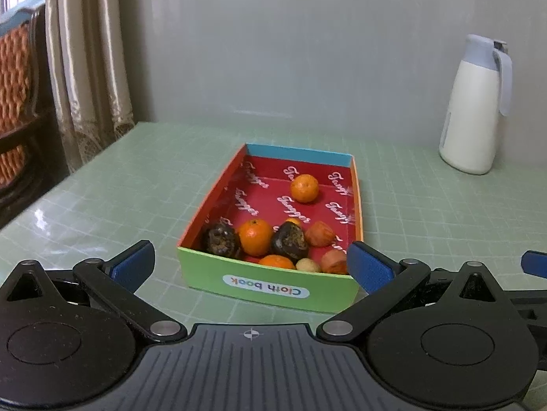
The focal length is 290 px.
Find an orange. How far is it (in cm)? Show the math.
Pixel: (255, 233)
Opposite edges: (240, 242), (273, 233)
Size in pixels = sqrt((273 - 240)**2 + (242 - 233)**2) = 34 px
True size ~ 3.6 cm
Depth = focal length * true size / size in pixels = 290 * 3.6 / 34 = 30.7 cm
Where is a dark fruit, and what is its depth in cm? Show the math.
Pixel: (290, 244)
Opposite edges: (273, 233), (308, 249)
Size in pixels = sqrt((308 - 273)**2 + (249 - 233)**2) = 38 px
True size ~ 4.1 cm
Depth = focal length * true size / size in pixels = 290 * 4.1 / 38 = 31.3 cm
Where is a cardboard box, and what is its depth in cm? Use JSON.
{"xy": [252, 187], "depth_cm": 44.6}
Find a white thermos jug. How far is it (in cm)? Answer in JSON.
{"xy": [482, 87], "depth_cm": 39.4}
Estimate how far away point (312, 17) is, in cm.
54.7
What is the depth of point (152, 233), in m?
0.35
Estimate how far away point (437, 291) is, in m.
0.08
